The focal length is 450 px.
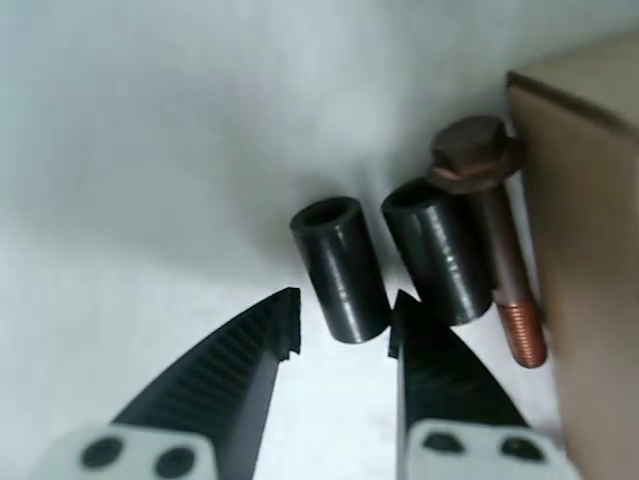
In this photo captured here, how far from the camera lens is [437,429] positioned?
7.8 centimetres

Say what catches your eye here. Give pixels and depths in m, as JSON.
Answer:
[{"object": "bolt", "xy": [490, 250], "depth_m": 0.116}, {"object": "cardboard box", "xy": [590, 250], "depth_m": 0.094}]

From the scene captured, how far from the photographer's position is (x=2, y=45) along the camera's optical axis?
106 mm

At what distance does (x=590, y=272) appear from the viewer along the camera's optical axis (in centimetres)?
9.7

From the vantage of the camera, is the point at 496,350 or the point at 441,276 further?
the point at 496,350

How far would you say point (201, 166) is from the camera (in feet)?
0.383

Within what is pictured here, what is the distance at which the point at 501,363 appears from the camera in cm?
14.8

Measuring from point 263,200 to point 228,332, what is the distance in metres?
0.036

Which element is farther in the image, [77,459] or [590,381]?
[590,381]

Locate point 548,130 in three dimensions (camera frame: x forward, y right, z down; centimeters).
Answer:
(9.4, 4.6, -2.3)

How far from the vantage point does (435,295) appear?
0.116m

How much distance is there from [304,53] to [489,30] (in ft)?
0.137

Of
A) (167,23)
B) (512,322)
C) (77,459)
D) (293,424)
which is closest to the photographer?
(77,459)

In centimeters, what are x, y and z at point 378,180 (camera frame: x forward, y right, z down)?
(11.9, 1.3, -1.6)

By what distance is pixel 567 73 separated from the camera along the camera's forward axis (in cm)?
9.3

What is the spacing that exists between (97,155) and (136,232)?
23 mm

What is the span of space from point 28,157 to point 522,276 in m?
0.134

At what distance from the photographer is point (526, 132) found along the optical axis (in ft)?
0.347
